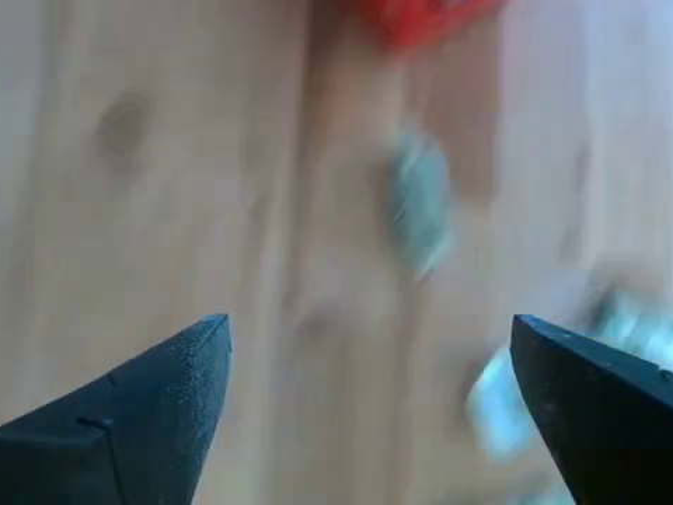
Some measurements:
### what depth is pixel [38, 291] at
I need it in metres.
0.159 m

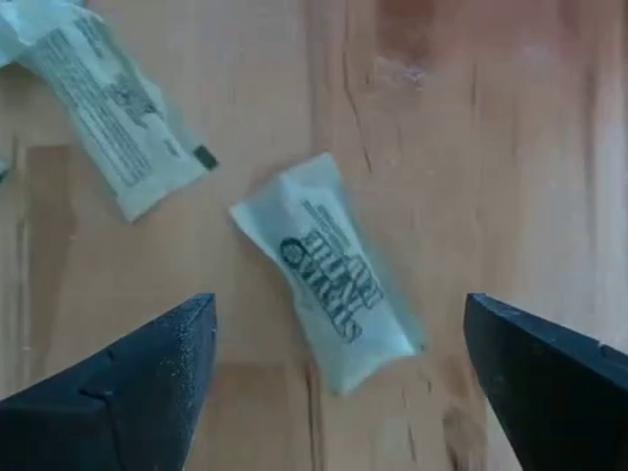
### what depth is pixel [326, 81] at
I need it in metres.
0.125 m

